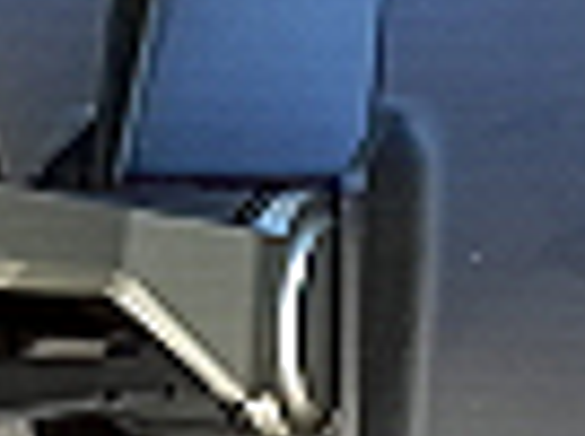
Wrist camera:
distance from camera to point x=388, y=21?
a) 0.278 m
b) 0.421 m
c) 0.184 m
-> b) 0.421 m
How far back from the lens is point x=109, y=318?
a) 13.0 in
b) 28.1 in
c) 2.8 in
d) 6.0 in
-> a) 13.0 in
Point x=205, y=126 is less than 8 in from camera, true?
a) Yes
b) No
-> b) No
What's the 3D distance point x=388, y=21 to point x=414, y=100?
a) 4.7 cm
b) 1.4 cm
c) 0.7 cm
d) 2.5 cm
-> a) 4.7 cm
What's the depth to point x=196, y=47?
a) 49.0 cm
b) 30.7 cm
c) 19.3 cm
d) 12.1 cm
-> a) 49.0 cm
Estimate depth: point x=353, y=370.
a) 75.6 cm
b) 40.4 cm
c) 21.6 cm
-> b) 40.4 cm
